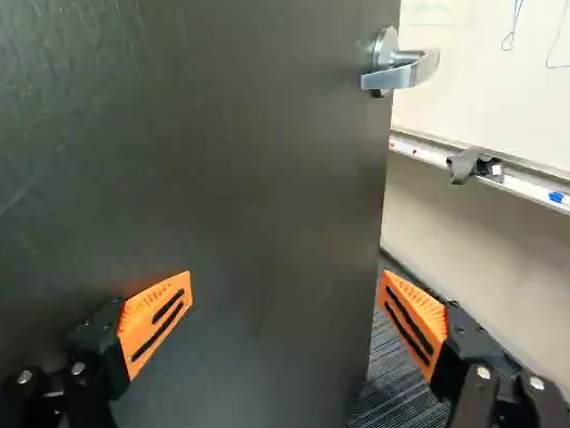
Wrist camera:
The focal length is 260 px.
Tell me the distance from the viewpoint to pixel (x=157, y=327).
roughly 0.149 m
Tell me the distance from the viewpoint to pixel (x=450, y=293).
roughly 1.130 m
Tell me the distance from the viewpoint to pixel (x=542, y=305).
roughly 0.806 m
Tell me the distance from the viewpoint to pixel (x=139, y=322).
roughly 0.128 m
